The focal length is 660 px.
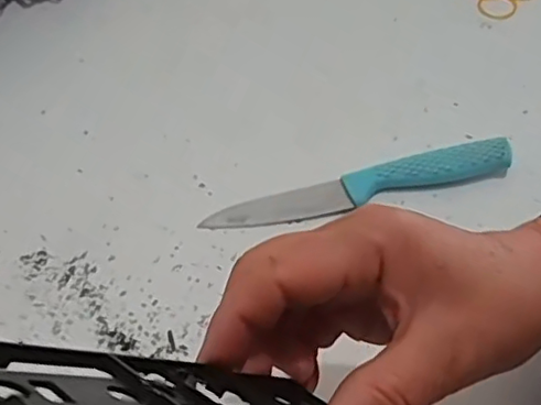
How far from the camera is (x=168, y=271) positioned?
37.6 cm

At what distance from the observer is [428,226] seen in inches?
8.66

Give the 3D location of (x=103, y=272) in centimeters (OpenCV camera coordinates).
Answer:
(-9.0, 3.8, 38.2)

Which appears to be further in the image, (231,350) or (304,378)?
(304,378)

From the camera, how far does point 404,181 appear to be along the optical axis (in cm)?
37.8

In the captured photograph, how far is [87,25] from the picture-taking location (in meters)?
0.527

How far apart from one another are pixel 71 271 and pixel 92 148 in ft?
0.304

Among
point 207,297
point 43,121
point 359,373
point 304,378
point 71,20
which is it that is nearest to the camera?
point 359,373

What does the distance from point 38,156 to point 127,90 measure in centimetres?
7.5

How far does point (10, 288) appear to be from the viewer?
385 mm

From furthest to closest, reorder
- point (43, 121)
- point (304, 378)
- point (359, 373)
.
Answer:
point (43, 121) → point (304, 378) → point (359, 373)

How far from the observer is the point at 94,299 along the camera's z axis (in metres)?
0.373

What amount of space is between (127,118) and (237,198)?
11.0cm

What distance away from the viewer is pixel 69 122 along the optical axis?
1.506 feet

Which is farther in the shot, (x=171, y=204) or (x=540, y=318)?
(x=171, y=204)

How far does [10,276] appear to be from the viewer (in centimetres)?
39.1

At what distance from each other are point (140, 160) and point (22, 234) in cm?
7.9

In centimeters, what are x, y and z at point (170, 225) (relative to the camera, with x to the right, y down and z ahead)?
(-5.6, 1.3, 39.5)

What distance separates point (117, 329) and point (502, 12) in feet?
1.135

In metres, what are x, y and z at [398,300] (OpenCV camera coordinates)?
(0.041, 0.032, 0.211)

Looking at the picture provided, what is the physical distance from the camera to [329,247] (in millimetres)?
210

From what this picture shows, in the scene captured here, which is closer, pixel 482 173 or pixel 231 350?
pixel 231 350

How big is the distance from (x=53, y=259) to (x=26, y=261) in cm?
1.5
